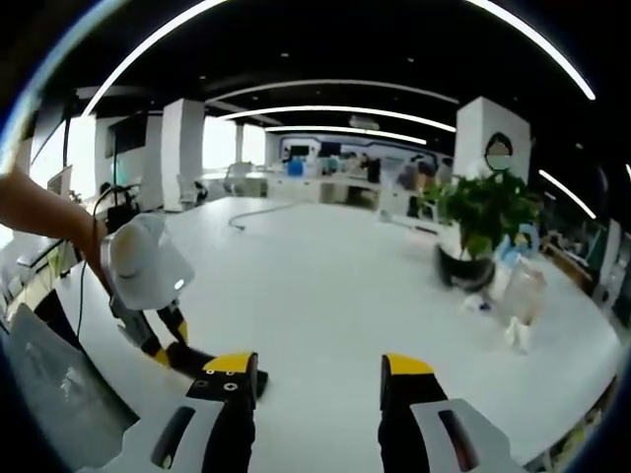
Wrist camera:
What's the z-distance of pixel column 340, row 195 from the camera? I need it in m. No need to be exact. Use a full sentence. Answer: Measured from the camera, pixel column 340, row 195 is 4.65 metres away.
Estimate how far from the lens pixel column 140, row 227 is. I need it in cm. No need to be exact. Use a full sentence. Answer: The estimated depth of pixel column 140, row 227 from the camera is 11 centimetres.
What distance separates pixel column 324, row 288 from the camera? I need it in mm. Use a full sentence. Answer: Looking through the camera, pixel column 324, row 288 is about 411 millimetres away.
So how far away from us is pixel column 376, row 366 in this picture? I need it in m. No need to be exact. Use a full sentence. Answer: In camera coordinates, pixel column 376, row 366 has a depth of 0.24 metres.
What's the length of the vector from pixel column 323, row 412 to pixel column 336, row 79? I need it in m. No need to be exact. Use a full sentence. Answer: Measured in 3D, the distance from pixel column 323, row 412 to pixel column 336, row 79 is 4.12 metres.
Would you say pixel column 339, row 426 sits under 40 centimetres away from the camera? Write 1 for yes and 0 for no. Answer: 1
